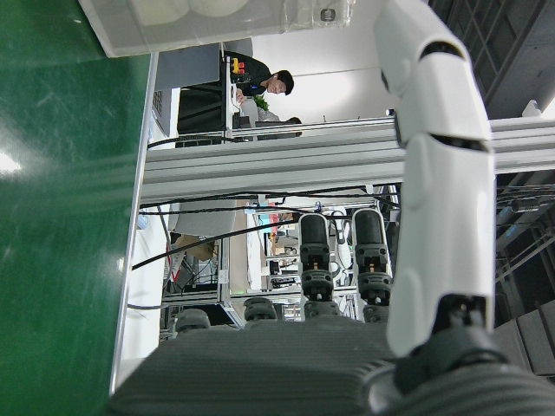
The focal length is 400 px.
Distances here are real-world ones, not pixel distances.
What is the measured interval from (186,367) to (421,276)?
49 mm

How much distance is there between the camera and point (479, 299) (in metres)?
0.070

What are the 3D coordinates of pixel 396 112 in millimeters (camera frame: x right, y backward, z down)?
(27, -93, -23)

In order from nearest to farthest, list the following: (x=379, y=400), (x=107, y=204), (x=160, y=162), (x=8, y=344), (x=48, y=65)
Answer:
(x=379, y=400)
(x=8, y=344)
(x=48, y=65)
(x=107, y=204)
(x=160, y=162)

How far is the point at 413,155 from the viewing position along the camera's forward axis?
0.083 meters

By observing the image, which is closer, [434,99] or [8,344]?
[434,99]

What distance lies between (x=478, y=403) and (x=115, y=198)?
260 millimetres

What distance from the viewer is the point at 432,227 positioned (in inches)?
2.95

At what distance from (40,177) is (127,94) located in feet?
0.461

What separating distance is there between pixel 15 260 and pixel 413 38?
0.174m

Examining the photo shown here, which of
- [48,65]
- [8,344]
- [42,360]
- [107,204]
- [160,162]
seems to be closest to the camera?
[8,344]

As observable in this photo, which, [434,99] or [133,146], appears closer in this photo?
[434,99]

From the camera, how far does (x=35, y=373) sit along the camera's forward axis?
177 mm

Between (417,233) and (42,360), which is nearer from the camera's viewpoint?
(417,233)

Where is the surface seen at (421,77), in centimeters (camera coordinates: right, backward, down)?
(3.1, -8.7, -2.9)

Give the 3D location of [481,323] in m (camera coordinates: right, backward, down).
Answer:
(0.035, -0.069, 0.019)

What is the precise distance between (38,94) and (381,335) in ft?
0.641

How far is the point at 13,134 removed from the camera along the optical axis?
0.176 m

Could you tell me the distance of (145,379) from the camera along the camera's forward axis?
0.078m

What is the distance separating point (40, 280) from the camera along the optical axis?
0.186 metres

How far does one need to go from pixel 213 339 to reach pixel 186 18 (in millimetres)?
244

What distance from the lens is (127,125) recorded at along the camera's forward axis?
307 millimetres

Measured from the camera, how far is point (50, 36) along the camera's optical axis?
0.691 feet
